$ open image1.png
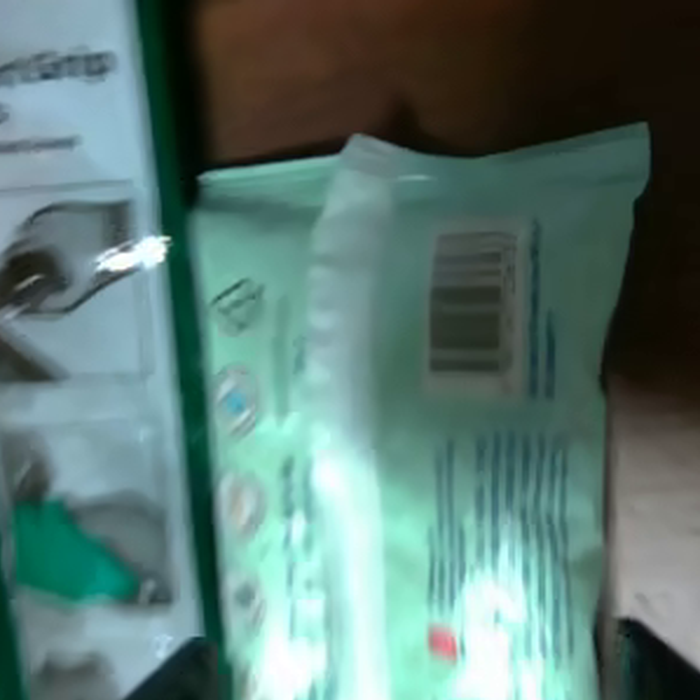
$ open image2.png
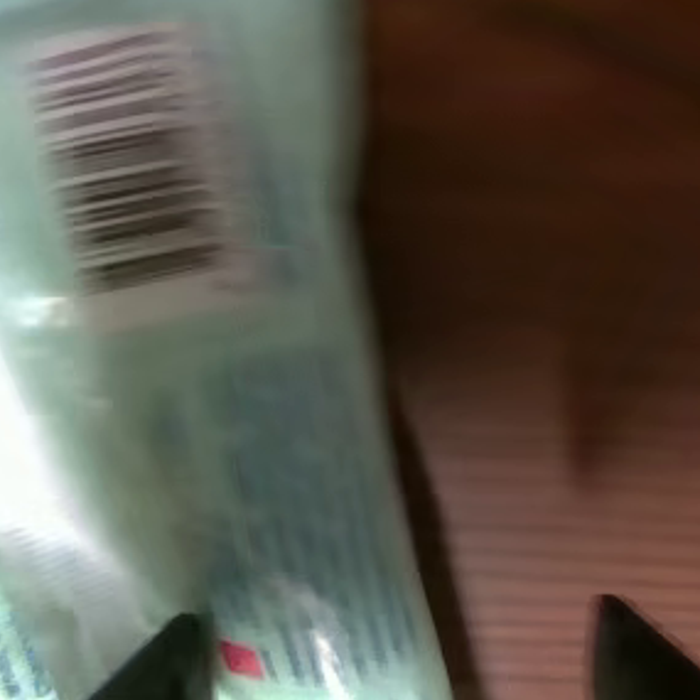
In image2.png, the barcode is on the left.
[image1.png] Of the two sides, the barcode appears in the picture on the right.
